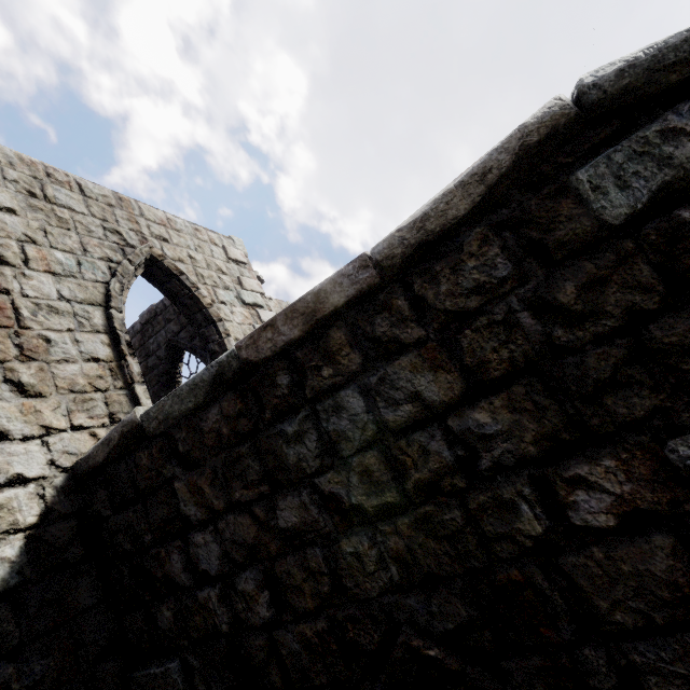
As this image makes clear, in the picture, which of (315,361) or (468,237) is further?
(315,361)

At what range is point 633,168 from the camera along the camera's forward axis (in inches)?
62.7

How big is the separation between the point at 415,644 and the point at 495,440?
4.04 feet

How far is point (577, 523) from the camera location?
1688 mm

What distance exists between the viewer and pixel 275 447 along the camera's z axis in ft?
8.07

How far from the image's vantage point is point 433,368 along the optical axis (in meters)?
2.00

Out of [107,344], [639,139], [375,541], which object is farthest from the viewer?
[107,344]

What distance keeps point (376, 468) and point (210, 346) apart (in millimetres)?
4960

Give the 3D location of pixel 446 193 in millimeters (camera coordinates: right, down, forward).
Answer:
(574, -853, 1942)

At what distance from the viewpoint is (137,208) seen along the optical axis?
20.6 feet

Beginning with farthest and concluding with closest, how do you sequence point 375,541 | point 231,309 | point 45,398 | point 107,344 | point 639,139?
1. point 231,309
2. point 107,344
3. point 45,398
4. point 375,541
5. point 639,139

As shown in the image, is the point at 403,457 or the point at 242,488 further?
the point at 242,488

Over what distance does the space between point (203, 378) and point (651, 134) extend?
302 cm

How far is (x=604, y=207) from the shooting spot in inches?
64.3

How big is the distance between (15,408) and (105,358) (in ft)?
3.61

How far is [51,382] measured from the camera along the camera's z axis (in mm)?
3730

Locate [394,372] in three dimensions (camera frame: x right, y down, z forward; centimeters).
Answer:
(30, 17, 210)

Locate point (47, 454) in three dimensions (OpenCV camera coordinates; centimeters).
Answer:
(-292, 108, 339)

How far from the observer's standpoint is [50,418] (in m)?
3.55

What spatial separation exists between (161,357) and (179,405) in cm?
766

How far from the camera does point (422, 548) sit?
6.58 ft

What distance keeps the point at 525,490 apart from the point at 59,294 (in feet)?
17.4

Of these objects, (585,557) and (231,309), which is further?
(231,309)
